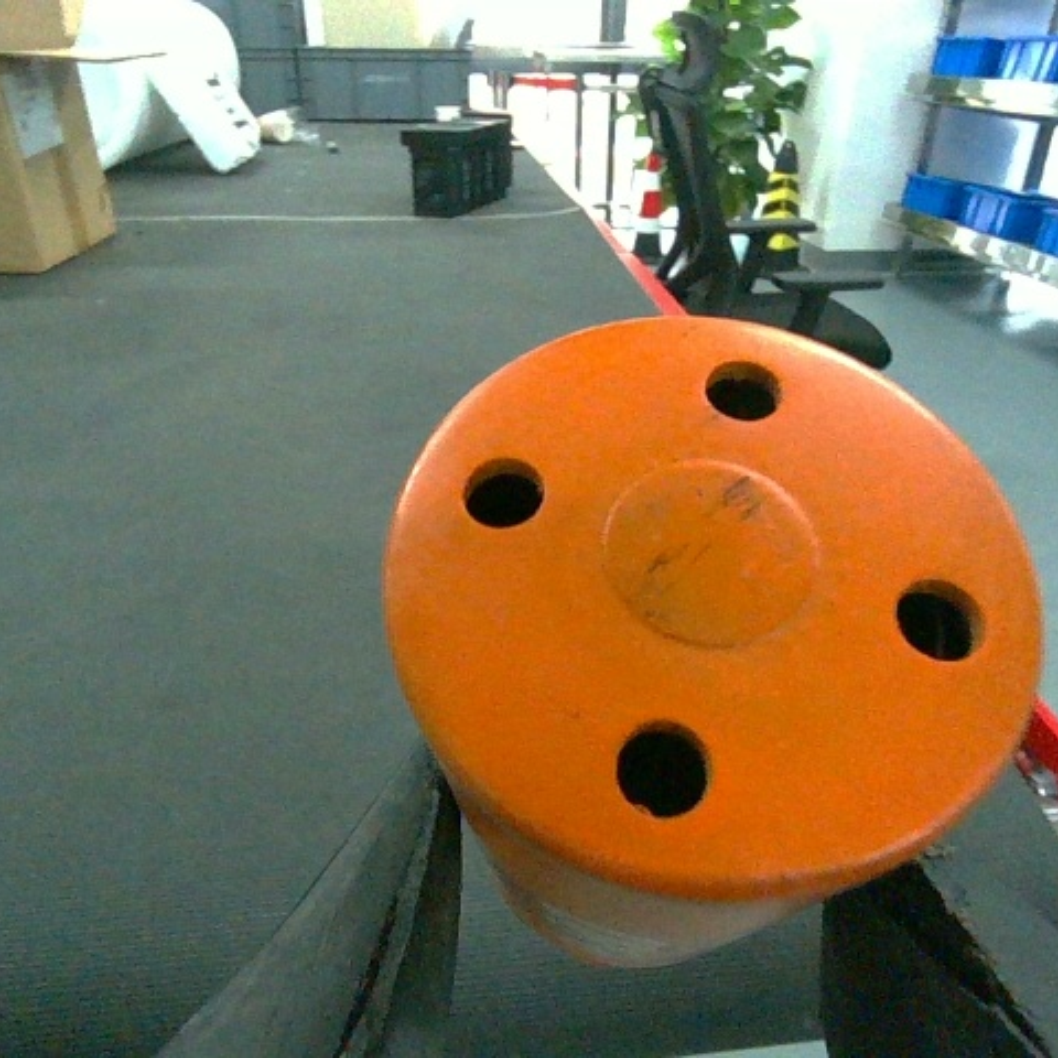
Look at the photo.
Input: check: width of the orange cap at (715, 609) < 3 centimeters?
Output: no
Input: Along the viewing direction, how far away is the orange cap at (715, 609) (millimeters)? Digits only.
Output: 62
